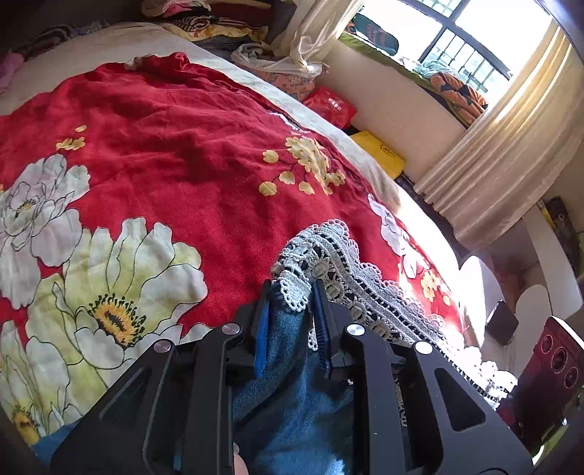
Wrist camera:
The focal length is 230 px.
Between the pants @ <292, 413> and the red bag @ <334, 106>, the nearer to the camera turns out to be the pants.
Depth comparison of the red floral bedspread @ <175, 164> and the point at <352, 275>: the farther is the red floral bedspread @ <175, 164>.
Depth comparison of the point at <162, 267> and the point at <276, 412>: the farther is the point at <162, 267>.
The distance of the red floral bedspread @ <175, 164> from the pants @ <292, 413> is about 22.0cm.
Along the camera's viewing axis, the point at <401, 127> is 121.6cm out.
